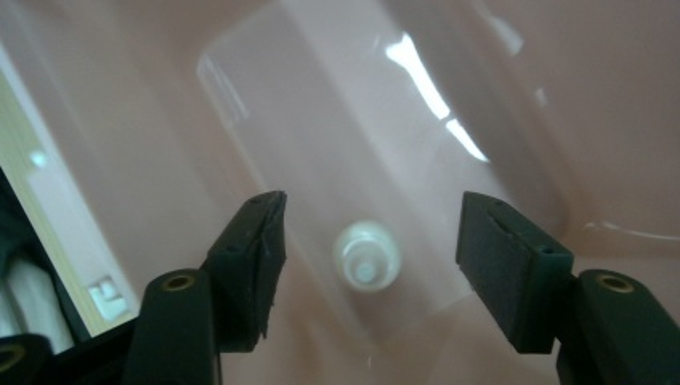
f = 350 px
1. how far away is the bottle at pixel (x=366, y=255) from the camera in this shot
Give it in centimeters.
Close to 20.1 cm.
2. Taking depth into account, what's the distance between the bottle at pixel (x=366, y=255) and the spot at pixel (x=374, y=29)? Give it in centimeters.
Approximately 13.0 cm.
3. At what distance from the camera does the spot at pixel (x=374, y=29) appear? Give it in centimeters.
19.8 cm or so.
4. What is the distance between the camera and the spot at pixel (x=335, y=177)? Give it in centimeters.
Around 20.2 cm.
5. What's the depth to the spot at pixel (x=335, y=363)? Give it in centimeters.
Looks like 20.4 cm.
